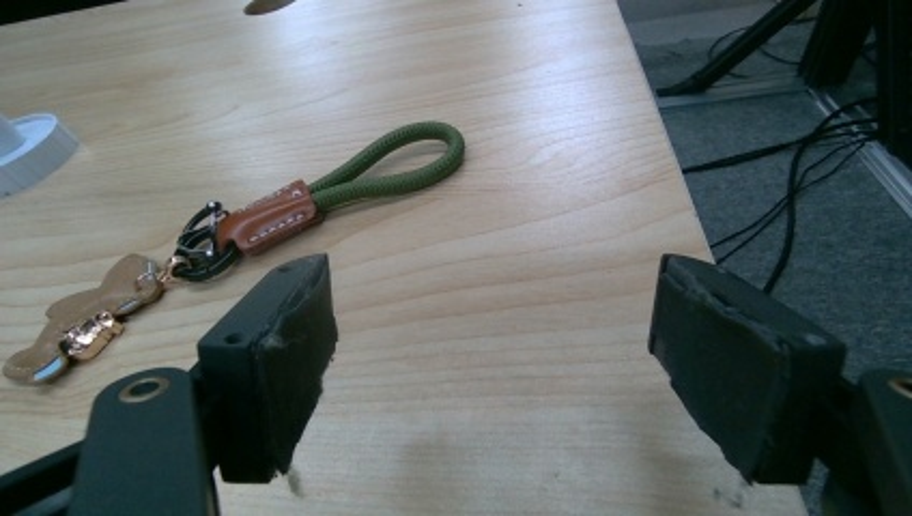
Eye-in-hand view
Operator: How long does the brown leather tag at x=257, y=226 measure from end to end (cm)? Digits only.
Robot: 3.7
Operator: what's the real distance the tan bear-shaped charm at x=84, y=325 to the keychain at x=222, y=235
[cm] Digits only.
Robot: 5.7
